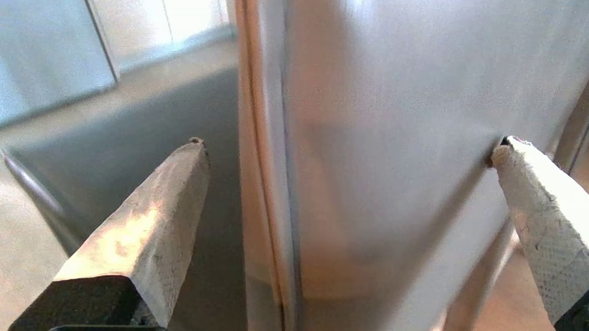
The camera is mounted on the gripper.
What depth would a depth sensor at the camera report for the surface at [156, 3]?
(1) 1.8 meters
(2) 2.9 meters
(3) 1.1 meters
1

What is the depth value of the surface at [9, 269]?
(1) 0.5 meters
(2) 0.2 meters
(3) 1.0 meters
3

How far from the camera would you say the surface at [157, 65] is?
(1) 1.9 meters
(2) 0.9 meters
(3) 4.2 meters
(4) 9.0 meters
1

